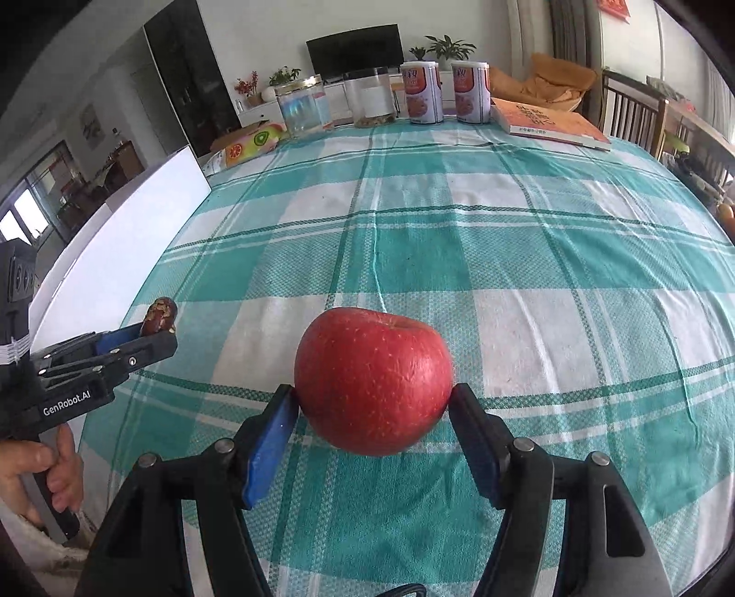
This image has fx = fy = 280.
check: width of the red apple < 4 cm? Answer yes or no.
No
